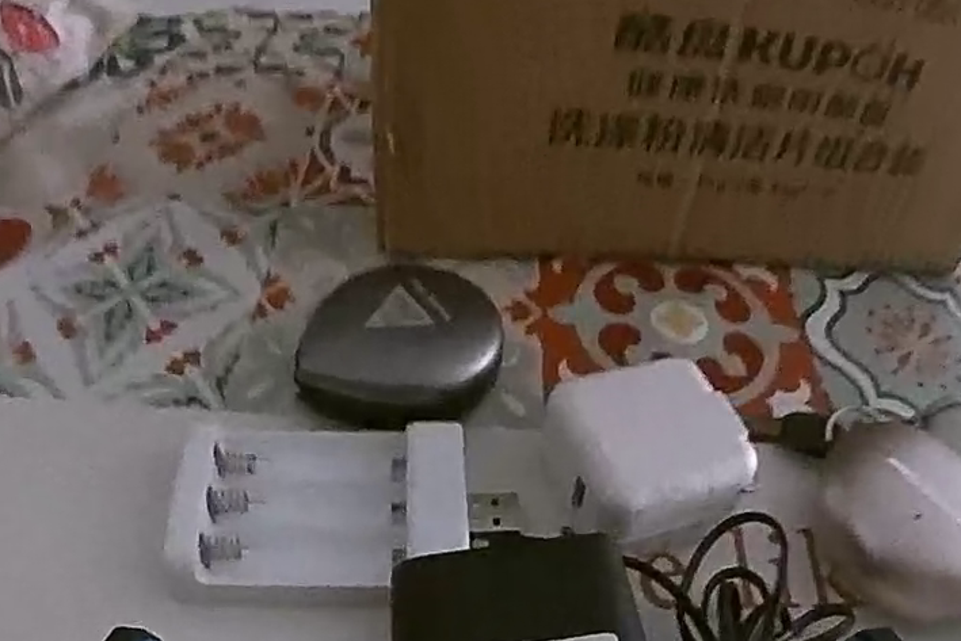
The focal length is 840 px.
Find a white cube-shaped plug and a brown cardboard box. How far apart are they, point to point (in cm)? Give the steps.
White cube-shaped plug: pixel (649, 451), depth: about 20.0 cm
Brown cardboard box: pixel (672, 23), depth: about 21.3 cm
Difference in the image plane: about 11.9 cm
Depth difference = 21.3 - 20.0 = 1.3 cm
Straight-line distance = sqrt(difference in the image plane^2 + depth difference^2) = sqrt(11.9^2 + 1.3^2) = 12.0 cm
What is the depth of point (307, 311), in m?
0.262
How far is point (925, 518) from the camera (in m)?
0.195
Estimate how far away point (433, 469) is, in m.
0.207
